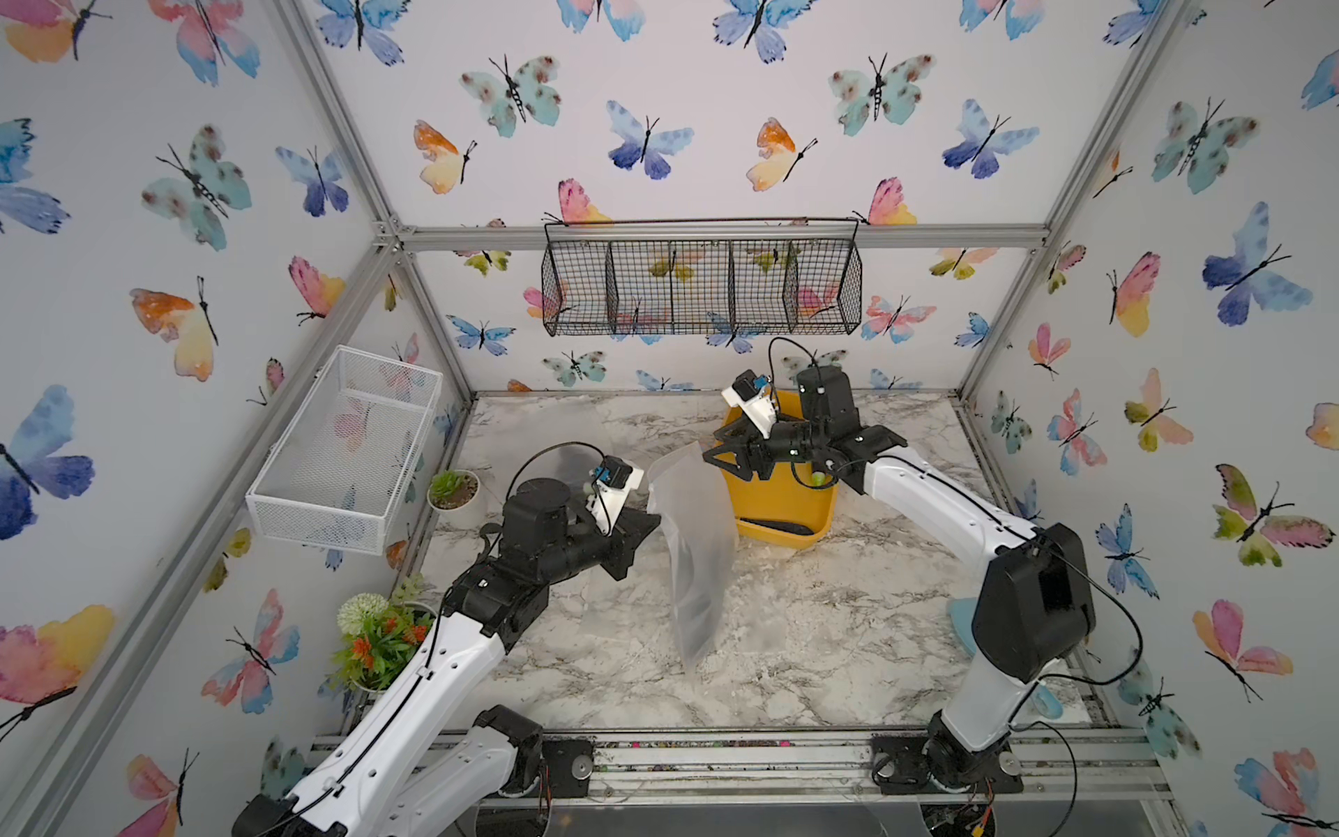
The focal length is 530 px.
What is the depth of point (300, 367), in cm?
72.1
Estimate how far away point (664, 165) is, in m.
0.882
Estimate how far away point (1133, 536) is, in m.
0.802
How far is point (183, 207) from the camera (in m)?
0.604
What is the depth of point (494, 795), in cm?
72.8
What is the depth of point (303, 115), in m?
0.772
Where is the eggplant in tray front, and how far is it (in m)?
(789, 528), 0.961 m
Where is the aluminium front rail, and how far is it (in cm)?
(815, 768), 76.4 cm
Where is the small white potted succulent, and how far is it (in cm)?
(450, 494), 94.7 cm
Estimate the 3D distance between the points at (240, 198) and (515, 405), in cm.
61.2
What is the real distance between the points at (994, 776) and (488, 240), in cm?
117.2
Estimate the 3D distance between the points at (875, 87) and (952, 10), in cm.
12.3
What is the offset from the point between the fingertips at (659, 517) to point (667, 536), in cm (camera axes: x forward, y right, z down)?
0.1, 1.1, 2.5
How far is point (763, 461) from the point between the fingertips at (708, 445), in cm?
10.7
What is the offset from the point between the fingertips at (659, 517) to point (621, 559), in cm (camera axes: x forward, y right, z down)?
-9.6, -4.0, 3.7
